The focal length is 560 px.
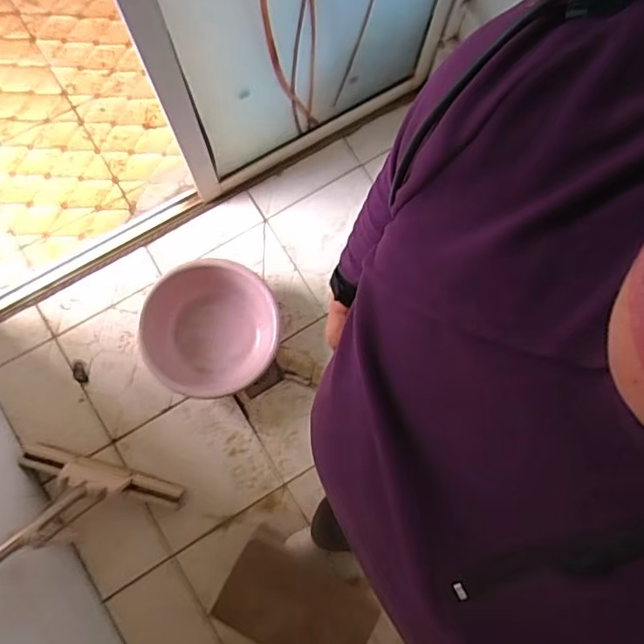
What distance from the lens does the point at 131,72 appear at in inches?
63.87

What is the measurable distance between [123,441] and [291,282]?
0.576 meters

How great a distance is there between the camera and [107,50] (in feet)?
5.380

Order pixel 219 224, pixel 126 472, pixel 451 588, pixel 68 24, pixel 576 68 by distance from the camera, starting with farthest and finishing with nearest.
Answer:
1. pixel 68 24
2. pixel 219 224
3. pixel 126 472
4. pixel 451 588
5. pixel 576 68

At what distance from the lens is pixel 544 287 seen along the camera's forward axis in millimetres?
219

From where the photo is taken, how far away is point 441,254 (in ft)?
0.828

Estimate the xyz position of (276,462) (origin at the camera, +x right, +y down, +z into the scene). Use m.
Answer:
(-0.113, 0.345, 1.375)

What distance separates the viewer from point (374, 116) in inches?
61.02

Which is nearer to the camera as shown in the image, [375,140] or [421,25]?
[421,25]

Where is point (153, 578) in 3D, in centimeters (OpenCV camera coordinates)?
(-39.3, 59.6, 129.9)

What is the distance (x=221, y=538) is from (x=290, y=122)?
1026 mm

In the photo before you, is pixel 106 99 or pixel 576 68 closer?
pixel 576 68

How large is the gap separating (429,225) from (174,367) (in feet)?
3.833

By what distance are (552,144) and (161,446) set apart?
1310mm

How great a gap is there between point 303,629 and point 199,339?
68.8 cm

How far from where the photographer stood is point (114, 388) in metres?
1.398

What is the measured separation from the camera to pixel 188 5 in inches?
35.41

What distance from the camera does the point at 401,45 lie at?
55.82 inches

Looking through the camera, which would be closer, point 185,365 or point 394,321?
point 394,321

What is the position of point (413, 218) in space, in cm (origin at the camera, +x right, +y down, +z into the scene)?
(4.4, -5.0, 26.8)

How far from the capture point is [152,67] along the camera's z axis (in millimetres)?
989

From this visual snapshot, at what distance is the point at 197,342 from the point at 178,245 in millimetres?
264

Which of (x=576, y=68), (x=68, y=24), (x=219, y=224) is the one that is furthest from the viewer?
(x=68, y=24)
